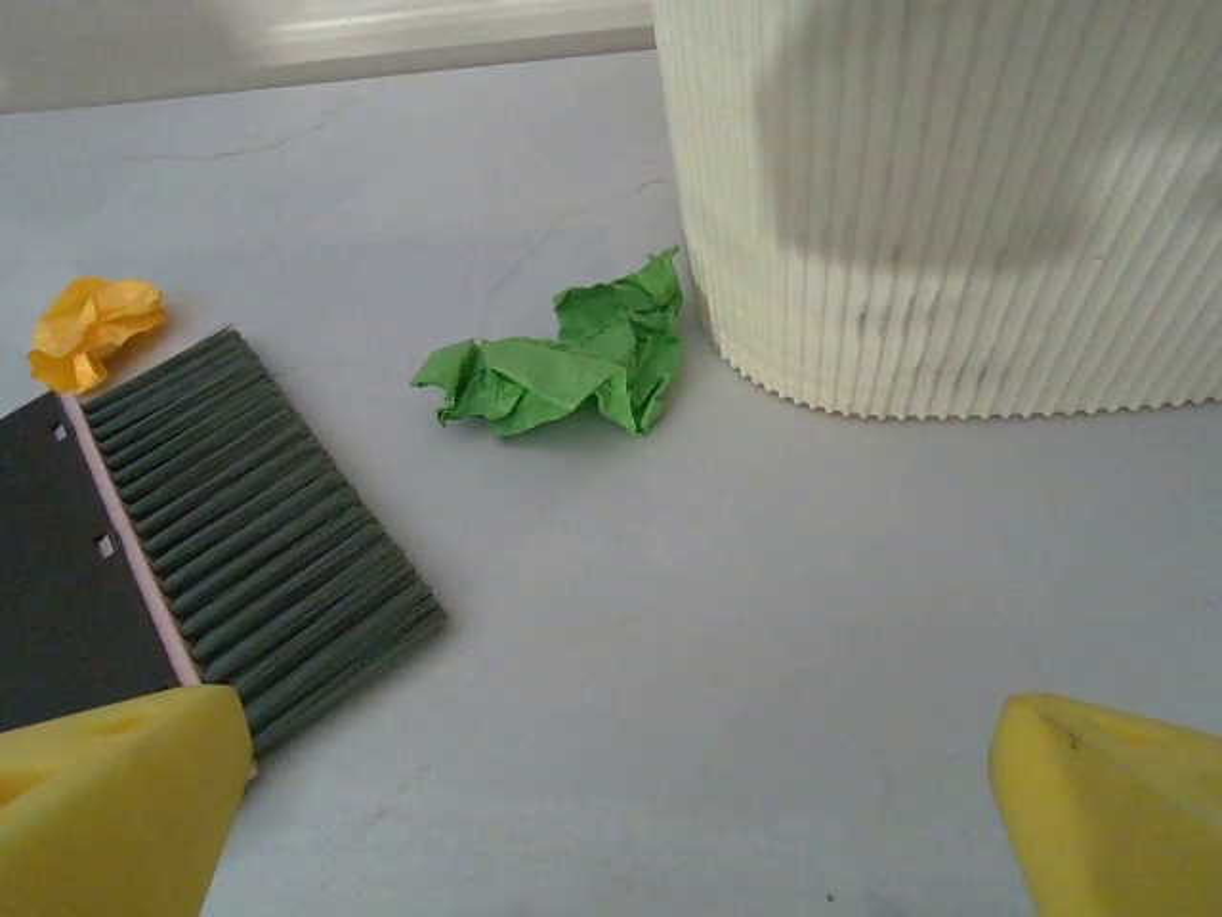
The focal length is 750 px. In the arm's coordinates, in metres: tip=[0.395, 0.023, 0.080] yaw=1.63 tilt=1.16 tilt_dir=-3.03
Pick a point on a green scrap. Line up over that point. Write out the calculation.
Green scrap: pixel (564, 365)
Where the gripper would land: (660, 850)
Gap right in the picture: about -0.019 m
Gap up in the picture: about 0.112 m
Picture right, in the arm's axes = (cos(yaw), sin(yaw)) = (cos(1.63), sin(1.63)) = (-0.059, 0.998)
Picture up, in the arm's axes = (-sin(yaw), cos(yaw)) = (-0.998, -0.059)
Move = gap right * picture right + gap up * picture up = -0.019 * (-0.059, 0.998) + 0.112 * (-0.998, -0.059) = (-0.111, -0.026) m
Target = tip + move = (0.395, 0.023) + (-0.111, -0.026) = (0.284, -0.003) m
Length of the move = sqrt((-0.111)^2 + (-0.026)^2) = 0.114 m
Lined up already (within 0.02 m)? 0.114 >= 0.02, so no
